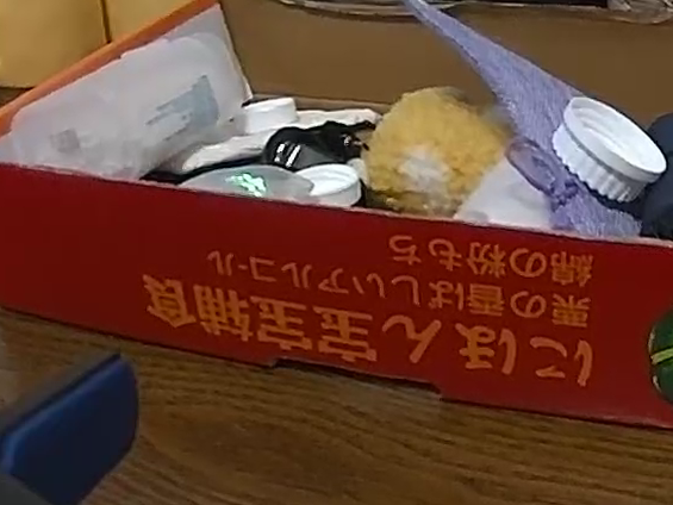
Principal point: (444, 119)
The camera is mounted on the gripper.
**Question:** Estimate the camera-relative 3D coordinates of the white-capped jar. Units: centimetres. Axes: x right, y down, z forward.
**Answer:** (6.0, -0.2, 29.5)

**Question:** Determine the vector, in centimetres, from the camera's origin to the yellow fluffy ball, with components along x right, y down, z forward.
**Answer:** (0.2, -0.8, 35.9)

